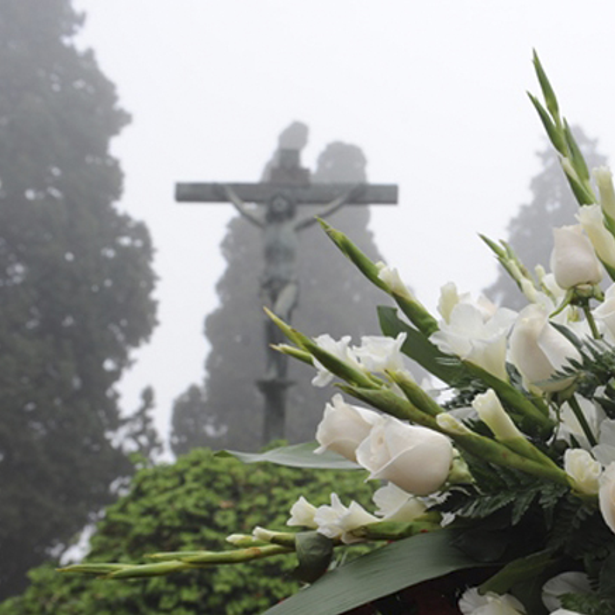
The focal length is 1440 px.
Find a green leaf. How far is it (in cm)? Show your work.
Position in the image: (294, 458)
Opposite edges: (216, 453), (360, 467)
Size in pixels = sqrt((360 - 216)^2 + (467 - 453)^2) = 145 px
Real size ≈ 9.2 cm
Distance from the camera = focal length * real size / size in pixels = 1440 * 9.2 / 145 = 91.4 cm
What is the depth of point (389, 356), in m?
0.88
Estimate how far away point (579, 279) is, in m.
0.88
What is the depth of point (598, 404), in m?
0.87
